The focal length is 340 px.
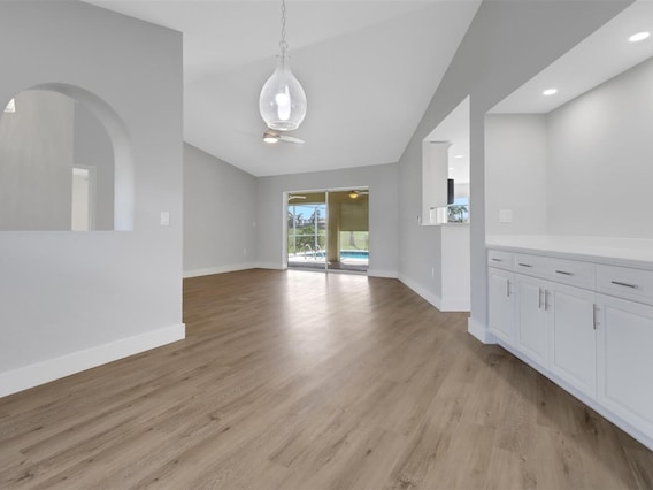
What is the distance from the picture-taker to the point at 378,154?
7.08m

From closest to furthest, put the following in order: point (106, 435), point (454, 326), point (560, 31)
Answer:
1. point (106, 435)
2. point (560, 31)
3. point (454, 326)

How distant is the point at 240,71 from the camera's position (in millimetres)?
4474

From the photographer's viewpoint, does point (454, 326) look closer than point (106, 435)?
No

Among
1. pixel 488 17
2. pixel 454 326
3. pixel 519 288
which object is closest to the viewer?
pixel 519 288

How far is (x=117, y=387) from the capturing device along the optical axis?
2296 millimetres

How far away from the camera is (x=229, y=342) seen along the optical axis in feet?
10.4

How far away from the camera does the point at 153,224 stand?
3074 millimetres

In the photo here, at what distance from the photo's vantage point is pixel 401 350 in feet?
9.56

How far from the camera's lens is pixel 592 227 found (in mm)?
2595

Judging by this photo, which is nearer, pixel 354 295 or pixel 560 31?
pixel 560 31

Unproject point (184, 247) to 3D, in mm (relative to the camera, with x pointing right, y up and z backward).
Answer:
(-3048, -61, -7452)

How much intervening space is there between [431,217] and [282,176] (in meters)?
5.03

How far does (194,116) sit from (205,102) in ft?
2.57

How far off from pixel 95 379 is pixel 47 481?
3.69 ft

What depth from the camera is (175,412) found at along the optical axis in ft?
6.39

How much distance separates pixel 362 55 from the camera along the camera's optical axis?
406 cm

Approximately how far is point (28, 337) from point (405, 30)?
4.19 metres

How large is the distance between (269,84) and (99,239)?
5.80 ft

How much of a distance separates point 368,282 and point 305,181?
3211mm

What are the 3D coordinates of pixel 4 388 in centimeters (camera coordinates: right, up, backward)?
(-200, -89, -218)

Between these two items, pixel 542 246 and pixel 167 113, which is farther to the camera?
pixel 167 113

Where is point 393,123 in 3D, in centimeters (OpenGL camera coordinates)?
(112, 200, -562)
